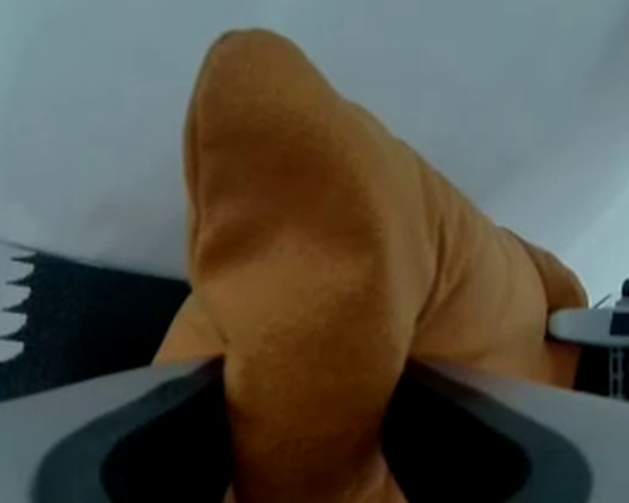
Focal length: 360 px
What is the true 3D distance from the point at (x=134, y=43) to the point at (x=145, y=79), in cm? Digits only.
1.9
Along the viewing direction, how far away is the point at (x=259, y=200), in cm? Digits only.
8.0
how far away is the point at (x=62, y=20) from the point at (x=497, y=200)
Give it in cm. Digits only.
38.2
